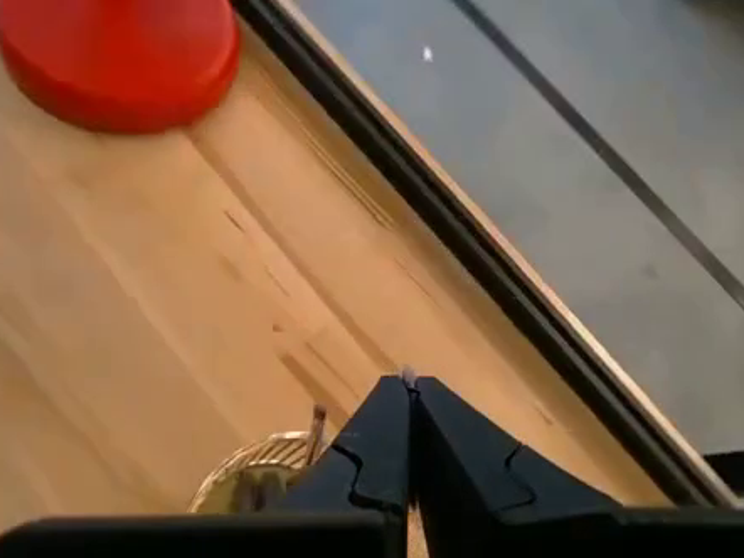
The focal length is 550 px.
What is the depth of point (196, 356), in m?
0.301
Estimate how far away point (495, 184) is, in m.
1.525
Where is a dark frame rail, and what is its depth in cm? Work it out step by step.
Position in the image: (490, 253)
Edge pixels: (464, 268), (494, 241)
Size in the image = sqrt((494 - 464)**2 + (268 - 241)**2) = 40 px
True size ~ 2.6 cm
Depth = focal length * true size / size in the image = 550 * 2.6 / 40 = 35.8 cm
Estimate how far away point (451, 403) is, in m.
0.092
